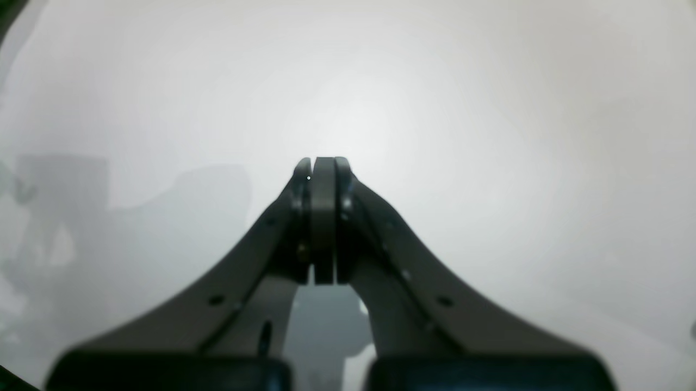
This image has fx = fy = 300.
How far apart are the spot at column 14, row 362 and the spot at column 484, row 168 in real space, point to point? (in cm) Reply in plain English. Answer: About 33.4 centimetres, straight-line.
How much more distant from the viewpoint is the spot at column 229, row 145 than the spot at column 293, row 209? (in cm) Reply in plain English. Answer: Depth difference is 10.0 centimetres.
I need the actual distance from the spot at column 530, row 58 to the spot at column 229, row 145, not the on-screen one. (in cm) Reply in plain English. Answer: Best guess: 20.7 centimetres.
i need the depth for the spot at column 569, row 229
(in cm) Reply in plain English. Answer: 20.8 centimetres.
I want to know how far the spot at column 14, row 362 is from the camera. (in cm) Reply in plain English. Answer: Looks like 18.7 centimetres.
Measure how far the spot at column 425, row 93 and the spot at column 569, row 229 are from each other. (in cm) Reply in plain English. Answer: Roughly 13.9 centimetres.
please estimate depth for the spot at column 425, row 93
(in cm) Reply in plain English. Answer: Its depth is about 19.6 centimetres.
